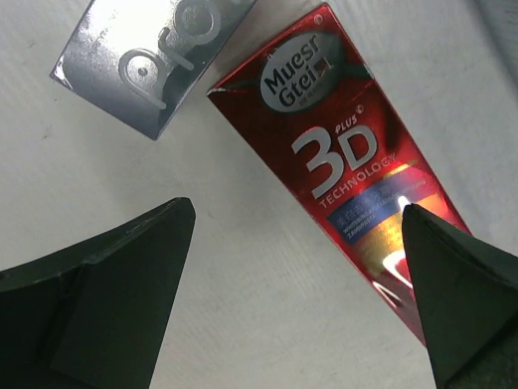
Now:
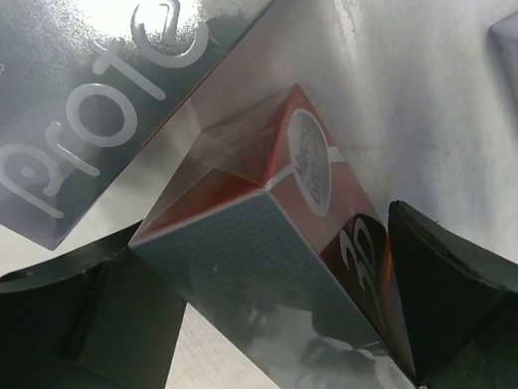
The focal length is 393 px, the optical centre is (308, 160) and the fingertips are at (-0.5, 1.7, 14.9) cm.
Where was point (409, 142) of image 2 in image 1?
[406, 55]
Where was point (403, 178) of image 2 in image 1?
[404, 86]
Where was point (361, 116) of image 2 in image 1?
[368, 35]
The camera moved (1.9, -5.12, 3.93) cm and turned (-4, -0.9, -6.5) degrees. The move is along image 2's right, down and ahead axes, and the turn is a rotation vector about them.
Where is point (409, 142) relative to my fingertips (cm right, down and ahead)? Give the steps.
In image 1: (406, 55)
Lens distortion: small
With the camera's turn undone = (406, 55) rotated by (4, 0.9, 6.5) degrees = (428, 37)
Shift in y = 37 − 142 = -105 px
Pixels from centre = 37 − 160 = -123 px
Depth = (focal length × move down − pixels from centre × move ahead) / shift = (393 × (-5.12) − (-123) × 3.93) / (-105) = (-2012.16 − (-483.39)) / (-105) = -1528.77 / (-105) = 14.6 cm
Right of the camera = (x − centre x) × depth / focal length = (409 − 308) × 14.6 / 393 = 3.8 cm
Down from the camera = (y − centre y) × depth / focal length = (142 − 160) × 14.6 / 393 = -0.7 cm
From the fingertips = (right, down, depth) − fingertips = (3.8, -0.7, 14.6) − (-0.5, 1.7, 14.9) = (4.3, -2.4, -0.3) cm
If I closed now, would that point be between the fingertips? no
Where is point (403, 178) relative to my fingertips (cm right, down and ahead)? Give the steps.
In image 1: (404, 86)
Lens distortion: small
With the camera's turn undone = (404, 86) rotated by (4, 0.9, 6.5) degrees = (422, 69)
Shift in y = 69 − 178 = -109 px
Pixels from centre = 69 − 160 = -91 px
Depth = (focal length × move down − pixels from centre × move ahead) / shift = (393 × (-5.12) − (-91) × 3.93) / (-109) = (-2012.16 − (-357.63)) / (-109) = -1654.53 / (-109) = 15.2 cm
Right of the camera = (x − centre x) × depth / focal length = (403 − 308) × 15.2 / 393 = 3.7 cm
Down from the camera = (y − centre y) × depth / focal length = (178 − 160) × 15.2 / 393 = 0.7 cm
From the fingertips = (right, down, depth) − fingertips = (3.7, 0.7, 15.2) − (-0.5, 1.7, 14.9) = (4.2, -1.0, 0.3) cm
If I closed now, would that point be between the fingertips? maybe
